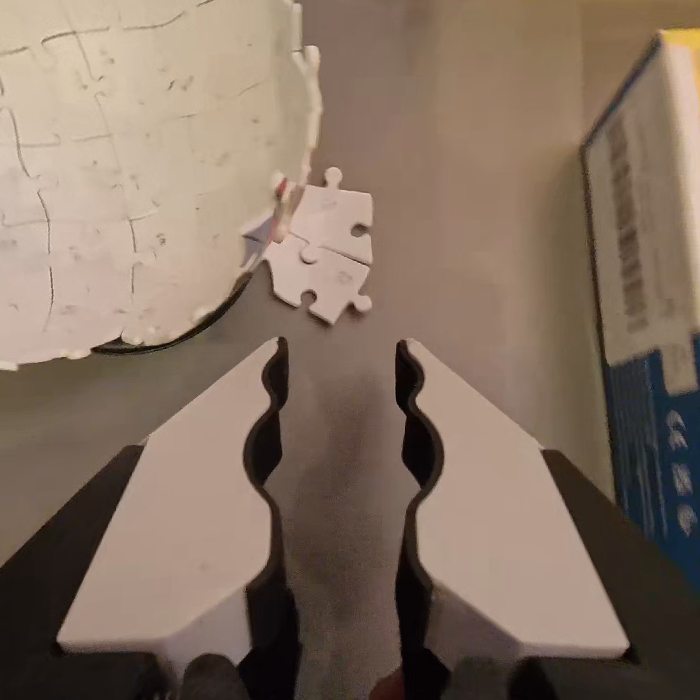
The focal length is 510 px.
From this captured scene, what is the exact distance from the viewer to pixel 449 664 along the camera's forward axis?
7.1 centimetres

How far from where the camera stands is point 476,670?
56 millimetres

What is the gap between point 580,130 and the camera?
195mm

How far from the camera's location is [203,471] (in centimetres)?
8.6

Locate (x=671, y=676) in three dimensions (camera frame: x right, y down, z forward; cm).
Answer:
(3.7, 3.8, 5.7)

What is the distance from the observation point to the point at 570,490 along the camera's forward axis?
3.29 inches

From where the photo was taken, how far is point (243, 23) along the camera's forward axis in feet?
0.487

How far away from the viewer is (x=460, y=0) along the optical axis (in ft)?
0.677

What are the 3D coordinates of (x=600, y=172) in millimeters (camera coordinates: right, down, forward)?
(83, -57, 179)

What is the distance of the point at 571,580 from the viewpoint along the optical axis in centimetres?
6.8

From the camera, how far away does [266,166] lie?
15.1 cm
